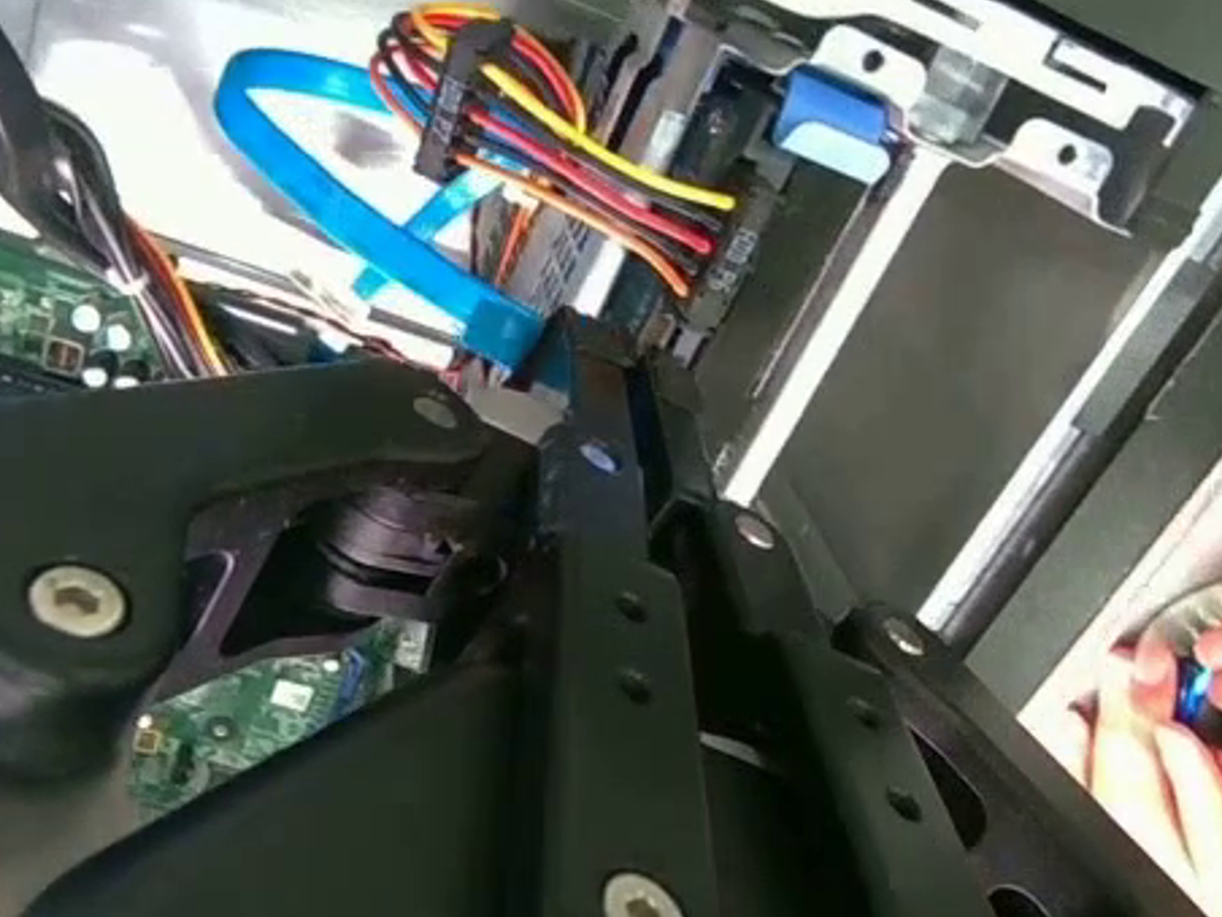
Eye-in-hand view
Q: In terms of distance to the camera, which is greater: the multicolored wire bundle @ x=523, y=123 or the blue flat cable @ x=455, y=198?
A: the blue flat cable
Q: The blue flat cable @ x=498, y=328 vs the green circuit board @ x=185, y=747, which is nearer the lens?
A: the blue flat cable
